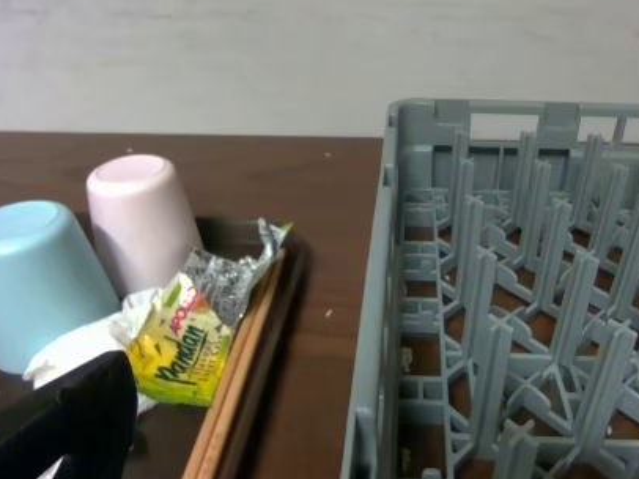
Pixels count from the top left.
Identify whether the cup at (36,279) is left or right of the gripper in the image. left
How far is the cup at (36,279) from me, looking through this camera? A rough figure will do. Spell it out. twenty-eight centimetres
